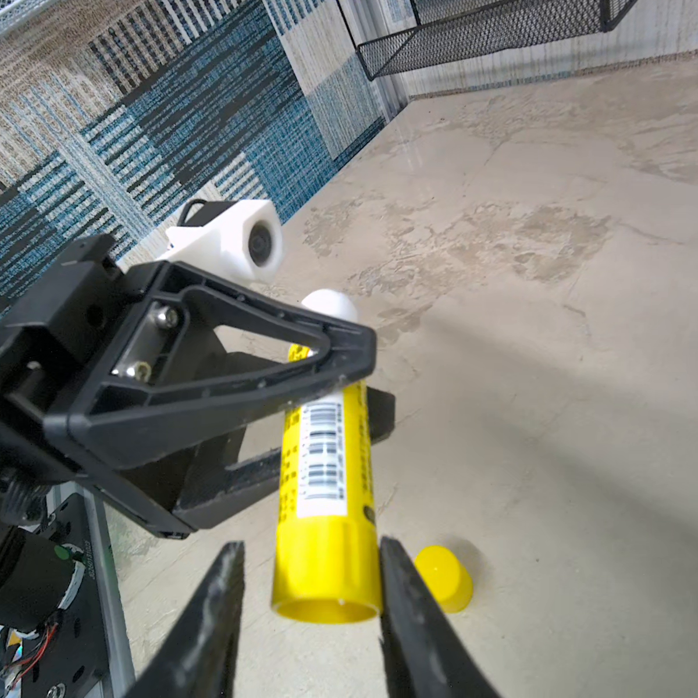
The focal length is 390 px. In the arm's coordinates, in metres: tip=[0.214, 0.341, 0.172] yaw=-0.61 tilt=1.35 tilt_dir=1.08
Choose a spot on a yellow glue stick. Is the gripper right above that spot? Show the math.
Yellow glue stick: at (326, 551)
Spot straight below the gripper: (306, 569)
Gap right in the image ≈ 0.011 m
Gap up in the image ≈ -0.002 m
Image right, in the arm's axes = (cos(yaw), sin(yaw)) = (cos(-0.61), sin(-0.61)) = (0.820, -0.573)
Image up, in the arm's axes = (-sin(yaw), cos(yaw)) = (0.573, 0.820)
Move = gap right × image right + gap up × image up = 0.011 × (0.820, -0.573) + (-0.002) × (0.573, 0.820) = (0.008, -0.008) m
Goal = tip + move = (0.214, 0.341) + (0.008, -0.008) = (0.222, 0.333) m
Distance to move = √(0.008² + (-0.008)²) = 0.011 m
Lined up (within 0.02 m)? 0.011 < 0.02, so yes
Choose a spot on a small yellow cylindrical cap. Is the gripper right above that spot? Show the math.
Small yellow cylindrical cap: at (442, 573)
Spot straight below the gripper: (306, 569)
Gap right in the image ≈ 0.007 m
Gap up in the image ≈ 0.040 m
Image right, in the arm's axes = (cos(yaw), sin(yaw)) = (cos(-0.61), sin(-0.61)) = (0.820, -0.573)
Image up, in the arm's axes = (-sin(yaw), cos(yaw)) = (0.573, 0.820)
Move = gap right × image right + gap up × image up = 0.007 × (0.820, -0.573) + 0.040 × (0.573, 0.820) = (0.029, 0.029) m
Goal = tip + move = (0.214, 0.341) + (0.029, 0.029) = (0.243, 0.370) m
Distance to move = √(0.029² + 0.029²) = 0.041 m
Lined up (within 0.02 m)? 0.041 ≥ 0.02, so no
